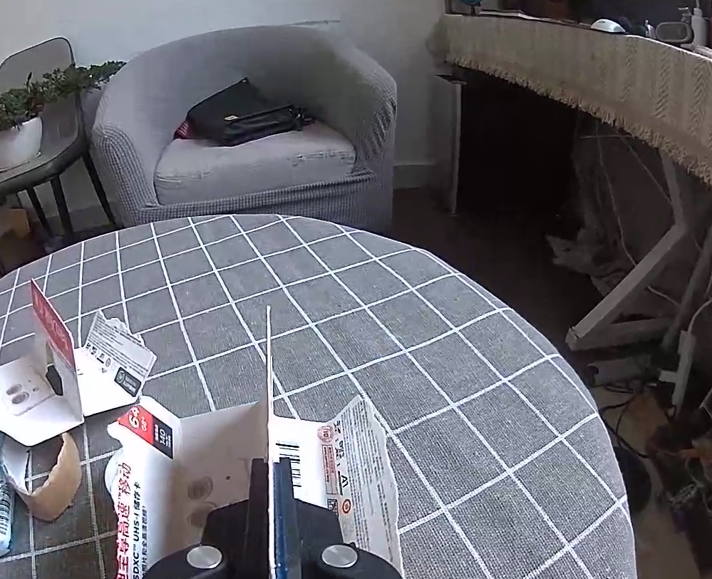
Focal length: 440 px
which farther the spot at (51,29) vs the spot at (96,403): the spot at (51,29)
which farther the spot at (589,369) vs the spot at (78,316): the spot at (589,369)
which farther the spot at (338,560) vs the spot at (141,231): the spot at (141,231)
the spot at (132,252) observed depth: 31.1 centimeters
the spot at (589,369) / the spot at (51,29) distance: 196.3 centimeters
